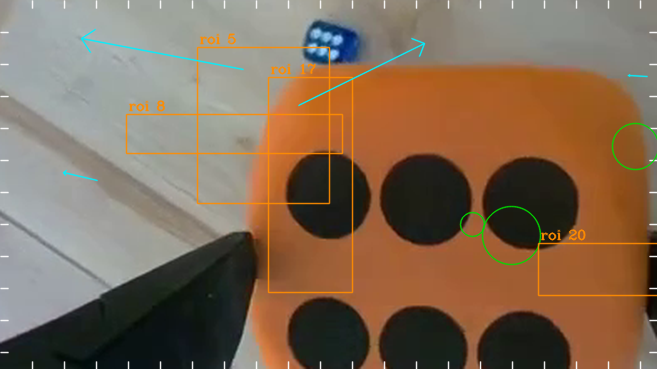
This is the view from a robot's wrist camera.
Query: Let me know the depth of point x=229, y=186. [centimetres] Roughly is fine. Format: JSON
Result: {"estimate_cm": 20}
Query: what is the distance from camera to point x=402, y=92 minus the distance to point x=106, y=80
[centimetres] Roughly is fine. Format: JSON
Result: {"estimate_cm": -11}
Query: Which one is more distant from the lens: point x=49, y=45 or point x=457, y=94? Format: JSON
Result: {"estimate": "point x=49, y=45"}
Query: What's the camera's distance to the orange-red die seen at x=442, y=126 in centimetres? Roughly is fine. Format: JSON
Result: {"estimate_cm": 10}
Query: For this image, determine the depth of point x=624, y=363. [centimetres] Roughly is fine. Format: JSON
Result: {"estimate_cm": 10}
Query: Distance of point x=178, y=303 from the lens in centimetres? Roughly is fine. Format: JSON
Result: {"estimate_cm": 8}
